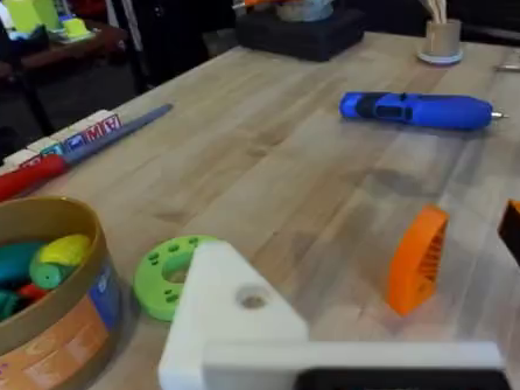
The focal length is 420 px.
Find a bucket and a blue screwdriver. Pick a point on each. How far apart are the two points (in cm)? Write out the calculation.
Bucket: pixel (76, 326), depth ~ 27.9 cm
Blue screwdriver: pixel (415, 110), depth ~ 57.4 cm
Gap in the image plane ~ 35.8 cm
Depth gap = 57.4 - 27.9 = 29.5 cm
Straight-line distance = sqrt(gap in the image plane**2 + depth gap**2) = sqrt(35.8**2 + 29.5**2) = 46.4 cm
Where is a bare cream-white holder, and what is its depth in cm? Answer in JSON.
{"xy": [227, 315], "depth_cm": 15.4}
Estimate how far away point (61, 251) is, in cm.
27.8
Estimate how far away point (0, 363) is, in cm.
25.3
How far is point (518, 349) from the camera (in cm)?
31.7
